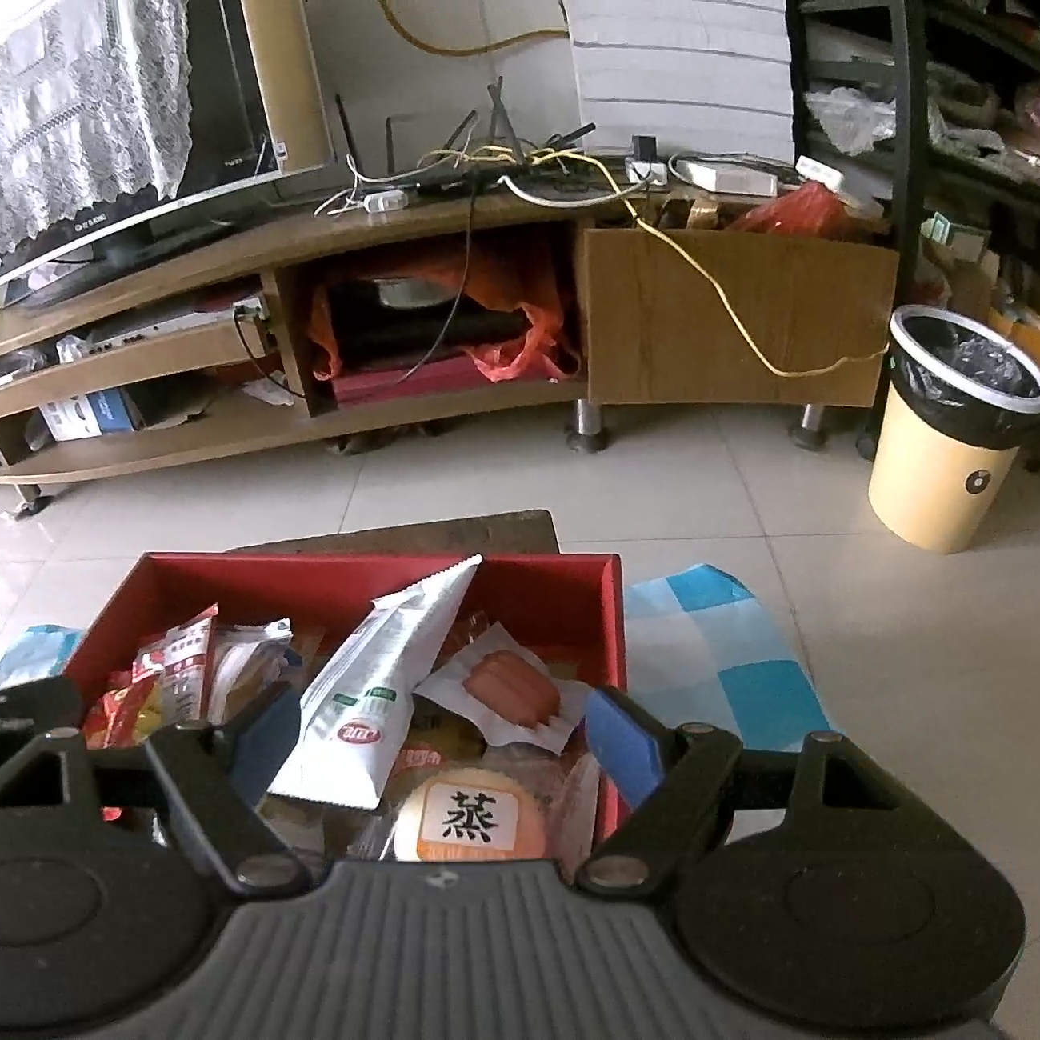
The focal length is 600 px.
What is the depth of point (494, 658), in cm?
28.4
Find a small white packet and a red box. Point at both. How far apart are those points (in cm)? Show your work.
Small white packet: pixel (496, 651), depth ≈ 29.6 cm
Red box: pixel (558, 605), depth ≈ 30.4 cm
Gap in the image plane ≈ 3.9 cm
Depth gap = 30.4 - 29.6 = 0.8 cm
Distance = sqrt(gap in the image plane^2 + depth gap^2) = sqrt(3.9^2 + 0.8^2) = 4.0 cm
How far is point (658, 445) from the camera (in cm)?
86.9
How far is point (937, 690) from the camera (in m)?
0.49
